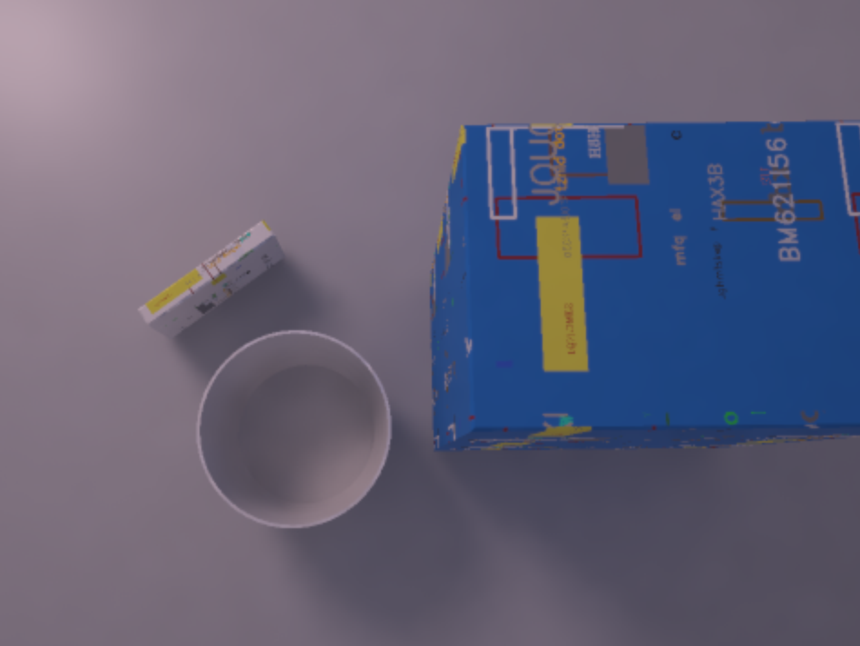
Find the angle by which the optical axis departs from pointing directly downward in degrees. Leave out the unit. 10
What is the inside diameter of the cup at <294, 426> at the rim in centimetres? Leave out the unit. 6.7
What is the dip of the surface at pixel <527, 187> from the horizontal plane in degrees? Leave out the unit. 0
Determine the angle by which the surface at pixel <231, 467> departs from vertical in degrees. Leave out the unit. 9
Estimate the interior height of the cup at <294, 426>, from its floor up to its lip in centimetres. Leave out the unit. 4.9
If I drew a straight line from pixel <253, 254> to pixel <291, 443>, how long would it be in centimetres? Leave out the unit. 7.8
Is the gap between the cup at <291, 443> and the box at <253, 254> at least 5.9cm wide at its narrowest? nope
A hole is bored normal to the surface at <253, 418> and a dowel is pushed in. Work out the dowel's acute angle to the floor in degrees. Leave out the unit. 89
